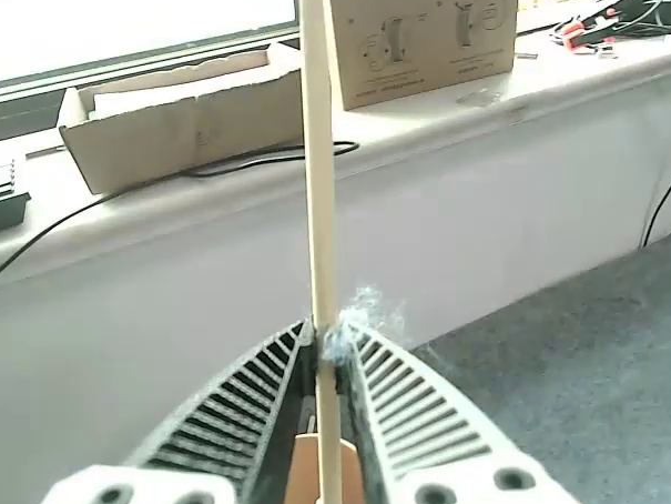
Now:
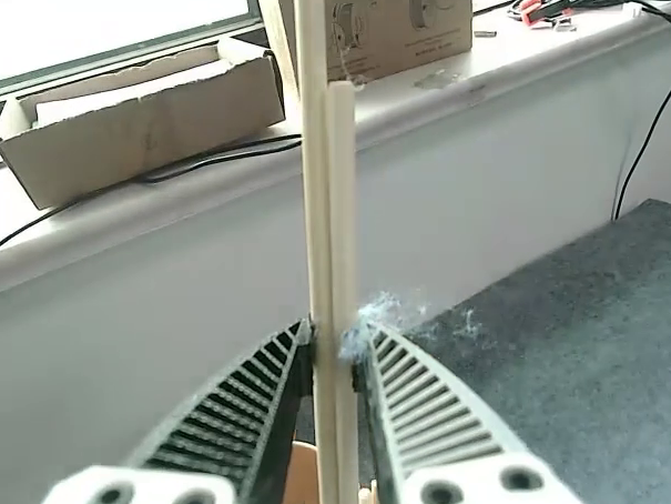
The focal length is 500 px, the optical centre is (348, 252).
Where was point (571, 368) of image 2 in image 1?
[593, 390]
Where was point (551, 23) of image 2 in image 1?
[593, 50]
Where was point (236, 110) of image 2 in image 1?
[285, 114]
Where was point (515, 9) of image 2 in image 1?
[557, 33]
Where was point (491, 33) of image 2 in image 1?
[533, 56]
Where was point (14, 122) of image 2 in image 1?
[75, 111]
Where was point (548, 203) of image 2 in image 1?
[578, 226]
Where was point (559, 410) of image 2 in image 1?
[579, 431]
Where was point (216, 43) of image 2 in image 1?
[266, 48]
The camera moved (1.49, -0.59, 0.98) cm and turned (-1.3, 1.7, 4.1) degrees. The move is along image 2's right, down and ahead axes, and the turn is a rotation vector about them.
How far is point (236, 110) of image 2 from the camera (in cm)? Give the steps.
In image 1: (285, 114)
Lens distortion: small
With the camera's turn undone = (285, 114) rotated by (1.3, -1.7, -4.1) degrees = (259, 107)
Parallax in x = 259 - 236 = 23 px
Pixels from centre = 259 - 348 = -89 px
Depth = (focal length × move right - pixels from centre × move ahead) / parallax = (500 × 1.49 - (-89) × 0.98) / 23 = (745 - (-87.22)) / 23 = 832.22 / 23 = 36.2 cm
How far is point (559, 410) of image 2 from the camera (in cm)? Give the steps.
In image 1: (579, 431)
Lens distortion: small
With the camera's turn undone = (579, 431) rotated by (1.3, -1.7, -4.1) degrees = (571, 400)
Parallax in x = 571 - 559 = 12 px
Pixels from centre = 571 - 348 = 223 px
Depth = (focal length × move right - pixels from centre × move ahead) / parallax = (500 × 1.49 - 223 × 0.98) / 12 = (745 - 218.54) / 12 = 526.46 / 12 = 43.9 cm
